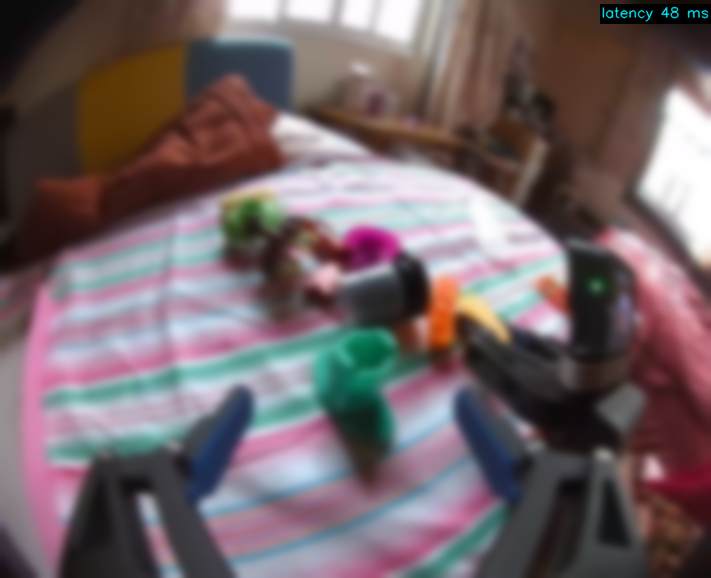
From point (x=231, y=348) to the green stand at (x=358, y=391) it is 4.1 inches.
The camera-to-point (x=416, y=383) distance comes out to 7.6 inches.
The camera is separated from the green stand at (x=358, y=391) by 5.6 inches.
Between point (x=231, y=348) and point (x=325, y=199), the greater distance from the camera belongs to point (x=325, y=199).
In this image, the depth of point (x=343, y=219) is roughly 13.3 inches.
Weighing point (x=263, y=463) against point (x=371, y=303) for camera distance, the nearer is point (x=263, y=463).
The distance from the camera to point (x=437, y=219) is 15.2 inches.
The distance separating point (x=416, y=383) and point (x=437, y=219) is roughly 11.1 inches.
